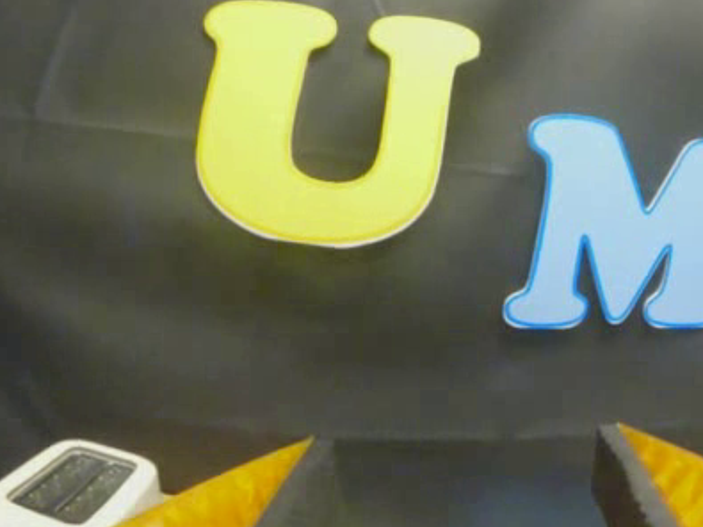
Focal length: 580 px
Of point column 481, row 61 and the white toaster located at column 66, row 488, which sits deeper in the scene?
Point column 481, row 61

Is point column 72, row 470 at a shallower depth than point column 141, row 191?
Yes

What's the 3D distance the white toaster located at column 66, row 488 to point column 481, row 61?
733 mm

If I'm looking through this camera, how far away is point column 413, row 159?
668 mm

